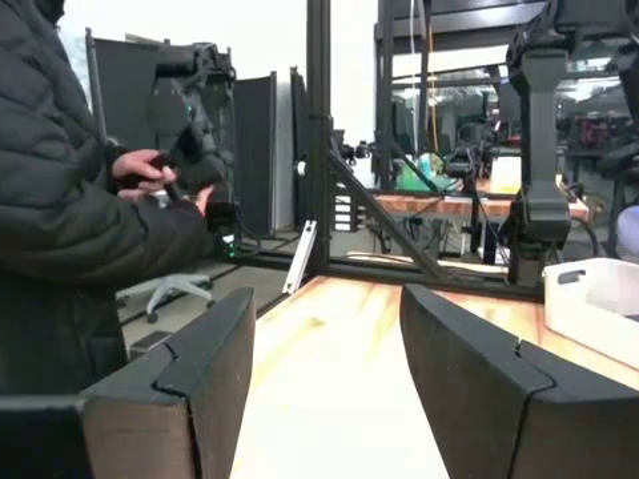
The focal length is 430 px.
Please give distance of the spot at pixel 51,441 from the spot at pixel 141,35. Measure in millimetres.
3985 millimetres
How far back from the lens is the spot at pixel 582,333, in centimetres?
55.7 centimetres
